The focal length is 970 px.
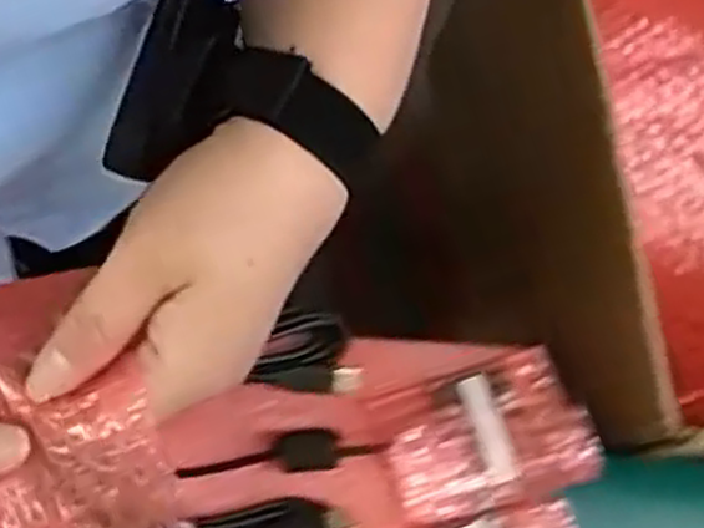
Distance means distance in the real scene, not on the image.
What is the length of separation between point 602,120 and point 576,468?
19.5 centimetres

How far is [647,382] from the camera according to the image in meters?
0.548

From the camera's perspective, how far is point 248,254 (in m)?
0.296

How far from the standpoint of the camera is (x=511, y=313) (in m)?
0.693

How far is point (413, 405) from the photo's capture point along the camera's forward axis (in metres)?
0.527

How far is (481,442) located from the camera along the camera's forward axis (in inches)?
20.43

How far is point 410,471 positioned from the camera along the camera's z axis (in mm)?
504

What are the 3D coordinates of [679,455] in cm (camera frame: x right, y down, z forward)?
(18.2, 10.9, 59.0)

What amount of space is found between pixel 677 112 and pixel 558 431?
0.296 m

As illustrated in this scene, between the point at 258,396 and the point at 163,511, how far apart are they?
22.1cm

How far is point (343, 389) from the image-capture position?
520 mm

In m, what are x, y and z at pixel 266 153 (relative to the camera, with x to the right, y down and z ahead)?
(-0.027, -0.034, 0.299)

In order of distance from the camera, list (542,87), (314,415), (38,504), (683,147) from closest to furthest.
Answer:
1. (38,504)
2. (314,415)
3. (542,87)
4. (683,147)

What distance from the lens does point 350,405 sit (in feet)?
1.722

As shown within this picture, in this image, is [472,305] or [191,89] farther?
[472,305]

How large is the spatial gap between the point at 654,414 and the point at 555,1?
9.46 inches

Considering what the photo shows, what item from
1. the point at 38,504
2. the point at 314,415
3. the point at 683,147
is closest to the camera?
the point at 38,504

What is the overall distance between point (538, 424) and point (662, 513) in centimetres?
11.9

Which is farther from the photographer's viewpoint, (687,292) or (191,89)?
(687,292)

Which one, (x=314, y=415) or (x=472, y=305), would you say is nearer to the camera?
(x=314, y=415)

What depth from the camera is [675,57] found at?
71.1cm

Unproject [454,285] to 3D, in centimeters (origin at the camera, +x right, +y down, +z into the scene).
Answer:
(7.3, 1.7, 74.8)

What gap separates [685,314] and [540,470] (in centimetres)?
19.1
